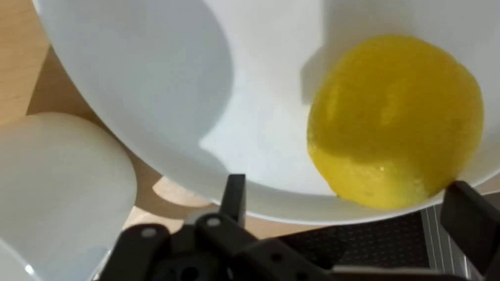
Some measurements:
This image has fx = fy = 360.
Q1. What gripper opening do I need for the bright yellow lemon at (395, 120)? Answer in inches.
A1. 2.7 inches.

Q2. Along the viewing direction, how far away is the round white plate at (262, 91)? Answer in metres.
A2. 0.188 metres.

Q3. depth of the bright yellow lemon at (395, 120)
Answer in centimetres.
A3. 14.2 centimetres.

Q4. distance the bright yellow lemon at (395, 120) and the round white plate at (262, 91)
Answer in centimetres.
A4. 7.4 centimetres.

